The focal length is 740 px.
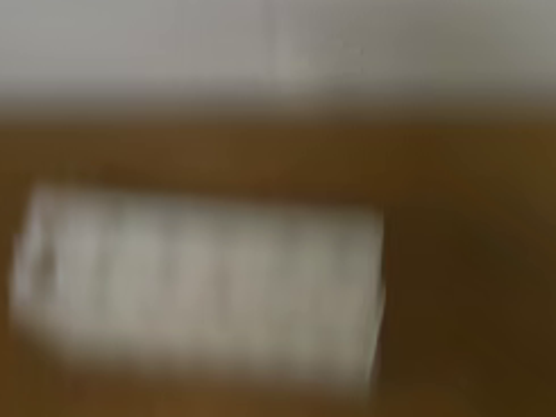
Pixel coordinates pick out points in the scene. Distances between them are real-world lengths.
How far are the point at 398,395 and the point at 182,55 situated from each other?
0.805ft

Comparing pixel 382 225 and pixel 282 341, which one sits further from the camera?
pixel 382 225

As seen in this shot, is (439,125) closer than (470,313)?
No

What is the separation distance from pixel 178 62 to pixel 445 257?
8.12 inches

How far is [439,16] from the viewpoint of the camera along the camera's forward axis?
16.85 inches

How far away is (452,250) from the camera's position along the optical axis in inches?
17.50

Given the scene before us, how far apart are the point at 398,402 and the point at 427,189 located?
13.7cm

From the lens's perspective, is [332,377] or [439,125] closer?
[332,377]

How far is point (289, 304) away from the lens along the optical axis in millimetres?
346

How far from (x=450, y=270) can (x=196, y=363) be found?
16.0cm

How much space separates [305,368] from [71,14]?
0.809ft

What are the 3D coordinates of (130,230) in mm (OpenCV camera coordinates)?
(-73, 11, 370)

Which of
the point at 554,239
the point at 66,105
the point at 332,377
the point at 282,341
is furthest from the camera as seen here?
the point at 66,105

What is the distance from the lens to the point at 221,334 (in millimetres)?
386

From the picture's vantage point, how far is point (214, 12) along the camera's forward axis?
437mm

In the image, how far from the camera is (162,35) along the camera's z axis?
1.504 feet

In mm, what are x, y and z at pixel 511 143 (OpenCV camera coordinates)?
(149, -40, 475)

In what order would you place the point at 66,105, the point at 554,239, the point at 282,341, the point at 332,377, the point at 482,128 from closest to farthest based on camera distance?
1. the point at 282,341
2. the point at 332,377
3. the point at 554,239
4. the point at 482,128
5. the point at 66,105

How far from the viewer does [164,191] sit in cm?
48.5

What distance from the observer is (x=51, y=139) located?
51.4 cm

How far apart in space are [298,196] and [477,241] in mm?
114

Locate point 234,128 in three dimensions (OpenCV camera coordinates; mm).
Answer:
(-28, -52, 502)

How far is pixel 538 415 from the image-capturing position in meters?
0.393
